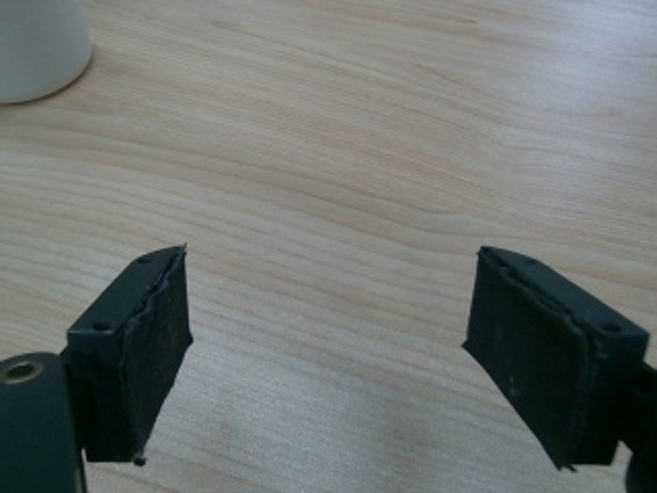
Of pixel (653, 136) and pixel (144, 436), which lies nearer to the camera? Looks like pixel (144, 436).
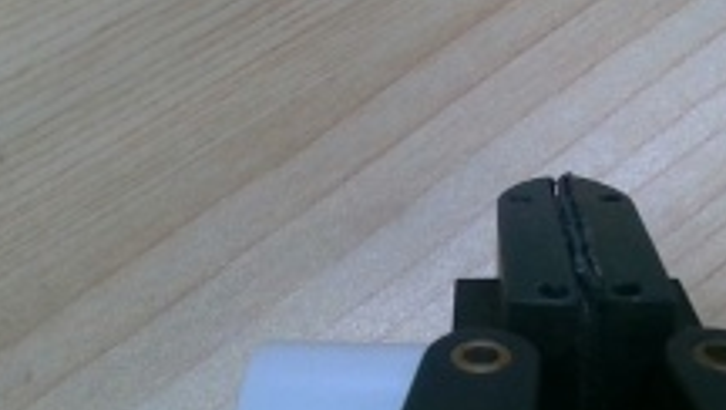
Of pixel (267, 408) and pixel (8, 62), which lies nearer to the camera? Looks like pixel (267, 408).
